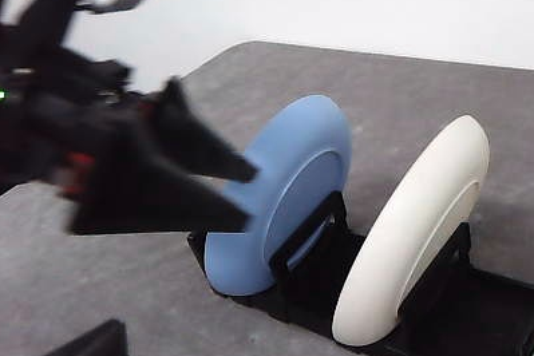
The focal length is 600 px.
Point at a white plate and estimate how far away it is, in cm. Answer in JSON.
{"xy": [435, 197], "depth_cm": 39.6}
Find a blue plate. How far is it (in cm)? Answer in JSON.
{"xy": [299, 153], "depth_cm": 48.6}
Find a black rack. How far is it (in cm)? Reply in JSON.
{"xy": [471, 327], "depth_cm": 50.7}
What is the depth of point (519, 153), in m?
0.68
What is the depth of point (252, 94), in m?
0.97
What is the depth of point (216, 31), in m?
1.20
